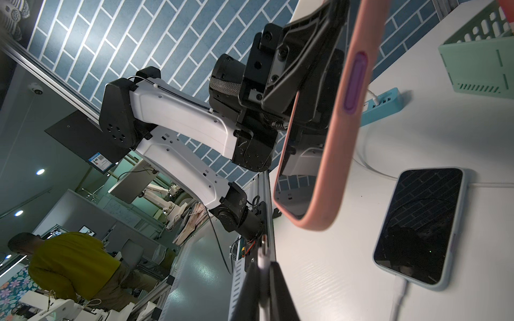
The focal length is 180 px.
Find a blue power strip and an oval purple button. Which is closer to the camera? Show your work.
Blue power strip: pixel (389, 106), depth: about 38.9 cm
Oval purple button: pixel (359, 67), depth: about 6.6 cm
Compare the depths: 6.6 < 38.9
Closer to the camera: oval purple button
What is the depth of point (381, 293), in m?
0.218
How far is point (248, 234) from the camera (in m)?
0.446
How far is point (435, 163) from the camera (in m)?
0.270
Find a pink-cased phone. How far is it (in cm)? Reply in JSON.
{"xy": [320, 215], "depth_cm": 6.7}
